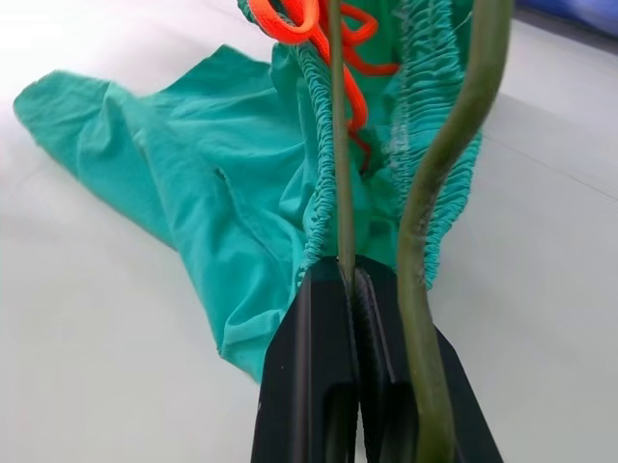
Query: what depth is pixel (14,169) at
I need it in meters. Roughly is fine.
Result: 0.27 meters.
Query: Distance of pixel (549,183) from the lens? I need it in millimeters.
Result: I'd say 257 millimeters.
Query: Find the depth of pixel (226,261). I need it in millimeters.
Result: Pixel (226,261) sits about 181 millimeters away.
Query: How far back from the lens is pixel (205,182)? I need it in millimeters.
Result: Roughly 221 millimeters from the viewpoint.
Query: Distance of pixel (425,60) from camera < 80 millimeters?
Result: no
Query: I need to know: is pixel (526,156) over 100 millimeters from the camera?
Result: yes
